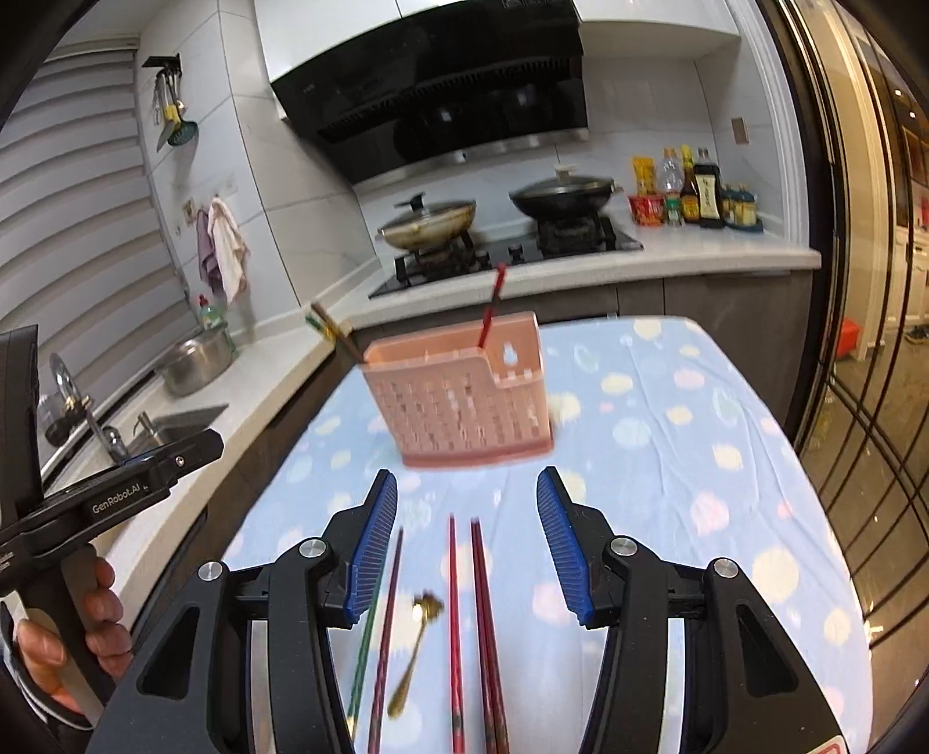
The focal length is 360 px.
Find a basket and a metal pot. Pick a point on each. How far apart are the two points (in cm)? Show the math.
Basket: pixel (456, 404), depth ~ 36.8 cm
Metal pot: pixel (562, 197), depth ~ 83.1 cm
Offset across the image ~ 58.7 cm
Depth offset = 83.1 - 36.8 = 46.3 cm
Total distance = sqrt(offset across the image**2 + depth offset**2) = sqrt(58.7**2 + 46.3**2) = 74.8 cm
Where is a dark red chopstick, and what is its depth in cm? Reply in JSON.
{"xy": [453, 543], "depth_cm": 32.3}
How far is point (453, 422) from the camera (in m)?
0.380
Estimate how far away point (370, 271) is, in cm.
129.1
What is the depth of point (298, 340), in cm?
84.1
